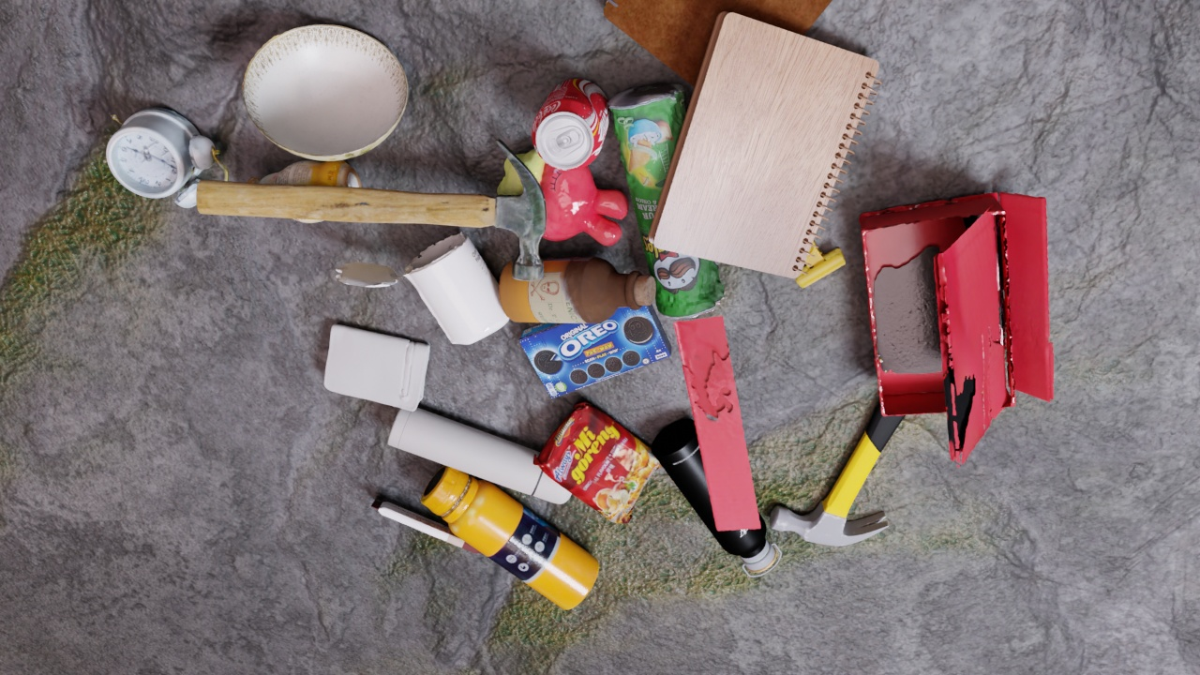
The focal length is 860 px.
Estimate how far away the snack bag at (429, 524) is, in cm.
109.0
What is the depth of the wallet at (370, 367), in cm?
98.9
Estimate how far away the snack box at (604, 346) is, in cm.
94.5
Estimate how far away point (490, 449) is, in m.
0.995
